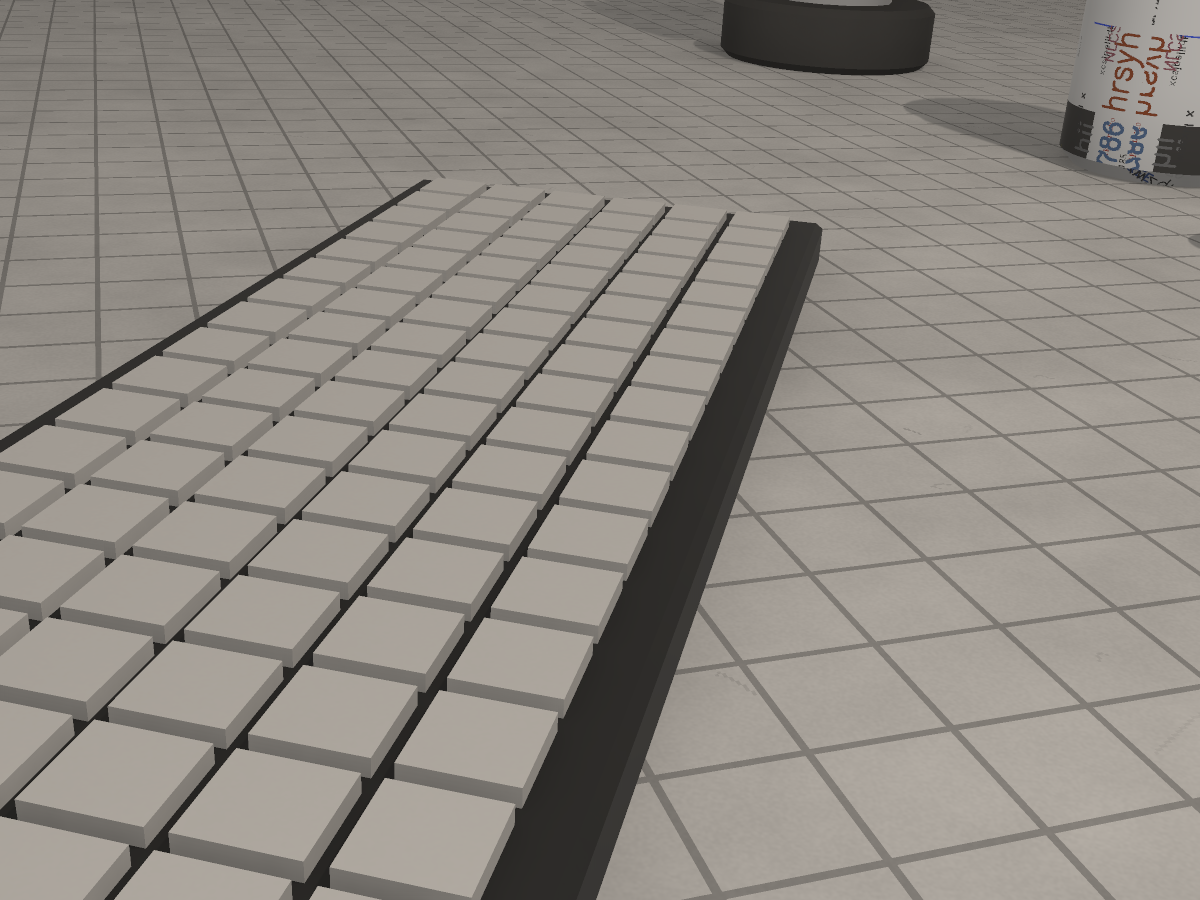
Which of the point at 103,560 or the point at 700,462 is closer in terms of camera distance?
the point at 103,560

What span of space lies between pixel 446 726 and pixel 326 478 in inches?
3.17

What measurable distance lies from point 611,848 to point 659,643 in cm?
3.5

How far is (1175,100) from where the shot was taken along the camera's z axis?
542mm

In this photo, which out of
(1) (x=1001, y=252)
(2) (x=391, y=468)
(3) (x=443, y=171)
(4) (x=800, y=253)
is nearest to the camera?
(2) (x=391, y=468)

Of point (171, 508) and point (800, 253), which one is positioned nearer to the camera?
point (171, 508)

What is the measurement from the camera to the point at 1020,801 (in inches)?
7.57

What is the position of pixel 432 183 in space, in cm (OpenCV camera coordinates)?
(-5.2, -8.2, 42.8)

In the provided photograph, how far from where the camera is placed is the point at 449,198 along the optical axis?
0.412 m

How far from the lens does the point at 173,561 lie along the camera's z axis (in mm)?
210

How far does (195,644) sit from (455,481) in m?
0.060

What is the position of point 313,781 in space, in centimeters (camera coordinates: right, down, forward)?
(-3.3, 3.9, 16.1)

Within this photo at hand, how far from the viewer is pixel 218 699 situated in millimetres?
175

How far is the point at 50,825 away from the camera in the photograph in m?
0.156

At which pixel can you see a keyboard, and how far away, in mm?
(384, 555), 218 mm

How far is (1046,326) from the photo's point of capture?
386 mm

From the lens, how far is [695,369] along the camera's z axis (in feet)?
0.958

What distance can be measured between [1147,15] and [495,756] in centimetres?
47.9
